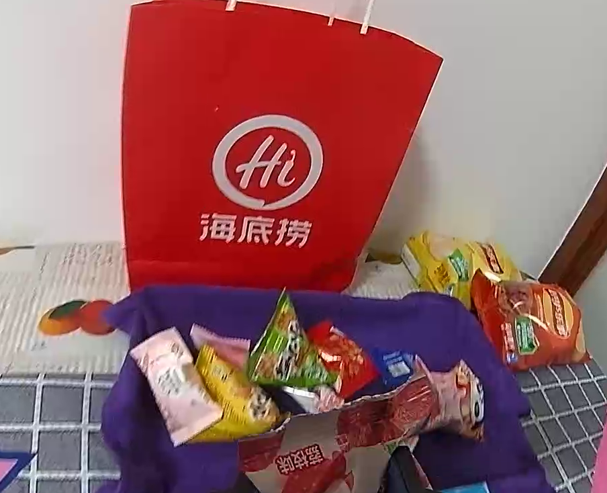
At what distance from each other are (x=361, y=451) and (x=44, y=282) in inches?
15.72

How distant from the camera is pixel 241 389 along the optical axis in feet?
0.861

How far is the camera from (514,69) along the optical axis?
43.3 centimetres

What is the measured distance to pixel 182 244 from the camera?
35.1 cm

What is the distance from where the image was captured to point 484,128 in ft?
1.580

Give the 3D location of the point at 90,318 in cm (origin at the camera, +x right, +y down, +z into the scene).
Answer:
(-20.1, 5.7, 34.9)

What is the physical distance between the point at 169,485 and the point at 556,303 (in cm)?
46.7

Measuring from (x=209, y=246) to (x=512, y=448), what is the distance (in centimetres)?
32.4

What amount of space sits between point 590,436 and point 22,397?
1.907 feet

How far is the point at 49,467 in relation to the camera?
0.224m

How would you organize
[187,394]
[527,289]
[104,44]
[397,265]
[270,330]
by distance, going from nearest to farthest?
[187,394] → [270,330] → [104,44] → [527,289] → [397,265]

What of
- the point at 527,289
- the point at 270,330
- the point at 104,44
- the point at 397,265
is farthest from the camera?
the point at 397,265

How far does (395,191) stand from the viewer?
512mm

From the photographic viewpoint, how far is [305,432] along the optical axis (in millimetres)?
92

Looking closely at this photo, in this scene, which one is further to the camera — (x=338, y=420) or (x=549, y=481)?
(x=549, y=481)

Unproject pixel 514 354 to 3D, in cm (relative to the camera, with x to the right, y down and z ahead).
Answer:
(22.7, 10.6, 39.1)

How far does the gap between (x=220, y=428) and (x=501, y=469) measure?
24.1 cm

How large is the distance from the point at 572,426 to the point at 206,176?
45.7 cm

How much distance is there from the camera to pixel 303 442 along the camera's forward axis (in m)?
0.091

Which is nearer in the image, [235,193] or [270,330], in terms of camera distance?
[270,330]

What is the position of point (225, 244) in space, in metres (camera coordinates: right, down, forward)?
(-0.068, -0.003, 0.360)

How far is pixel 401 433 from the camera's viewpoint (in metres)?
0.103

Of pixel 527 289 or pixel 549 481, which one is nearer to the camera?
pixel 549 481
